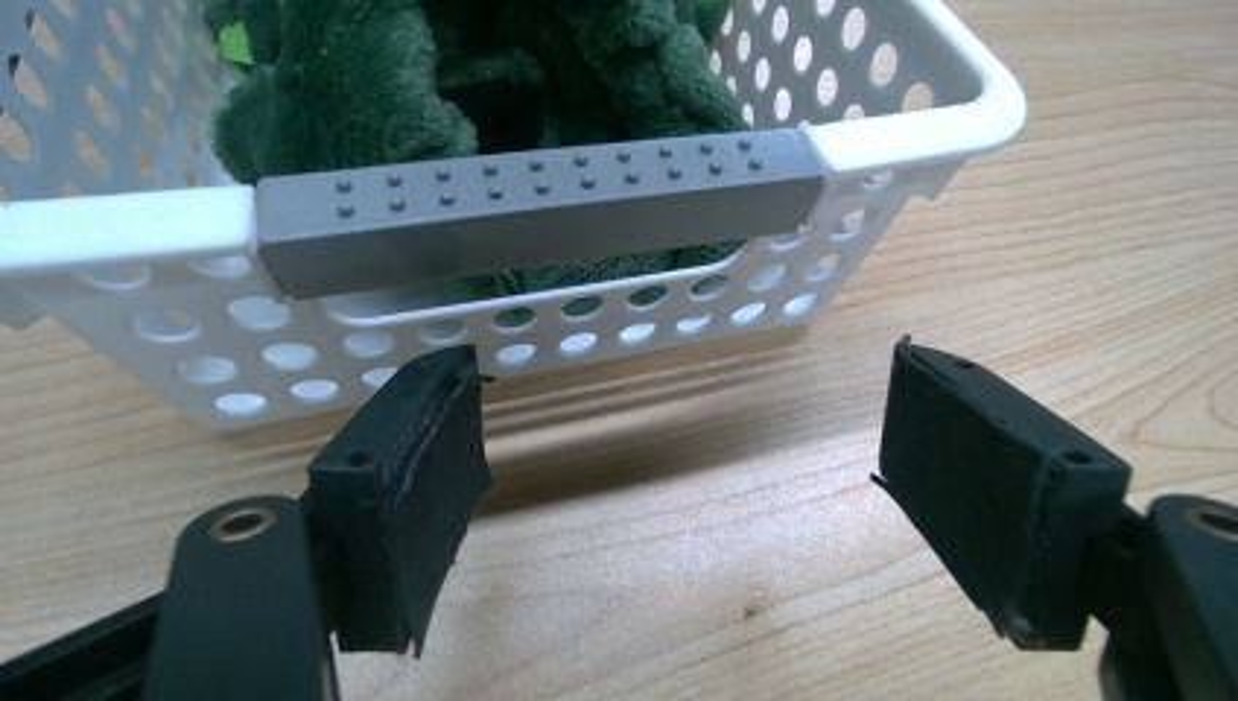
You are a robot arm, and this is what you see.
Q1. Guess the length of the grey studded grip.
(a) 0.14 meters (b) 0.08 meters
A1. b

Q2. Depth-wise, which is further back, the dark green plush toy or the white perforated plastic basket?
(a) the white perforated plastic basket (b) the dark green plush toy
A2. b

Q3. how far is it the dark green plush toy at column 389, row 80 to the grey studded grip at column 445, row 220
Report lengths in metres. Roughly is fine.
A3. 0.04 meters

